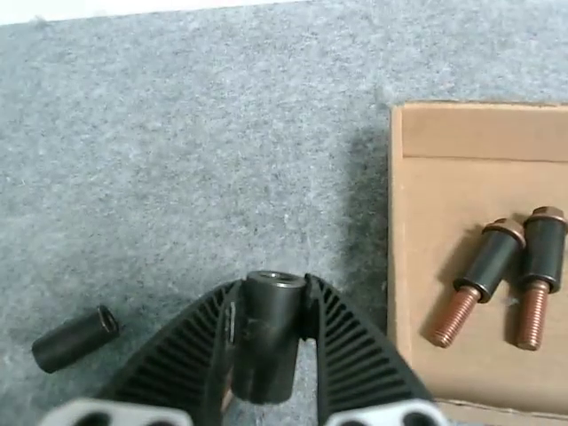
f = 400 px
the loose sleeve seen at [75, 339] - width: 18 mm
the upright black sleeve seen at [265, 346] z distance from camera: 117 mm
